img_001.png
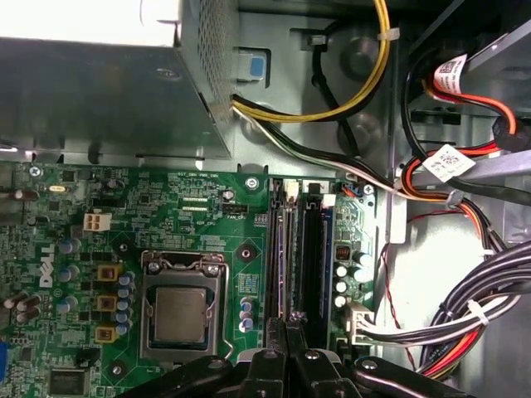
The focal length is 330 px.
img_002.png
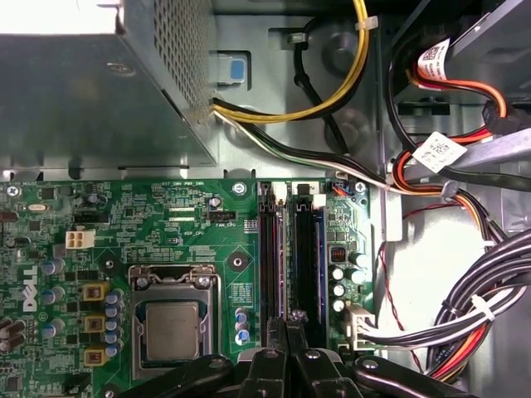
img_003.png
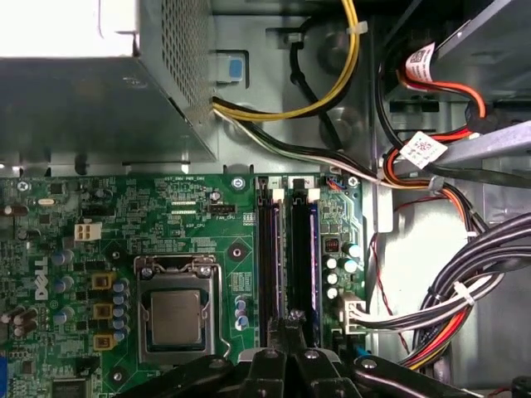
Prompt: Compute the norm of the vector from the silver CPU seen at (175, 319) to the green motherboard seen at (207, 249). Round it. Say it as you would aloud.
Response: Five centimetres

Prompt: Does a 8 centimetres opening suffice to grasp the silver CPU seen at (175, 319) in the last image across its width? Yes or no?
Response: Yes

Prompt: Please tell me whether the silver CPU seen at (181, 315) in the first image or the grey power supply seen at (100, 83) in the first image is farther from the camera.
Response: The silver CPU

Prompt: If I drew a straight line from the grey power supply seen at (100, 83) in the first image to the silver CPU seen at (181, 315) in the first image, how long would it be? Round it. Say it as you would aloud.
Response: Fifteen centimetres

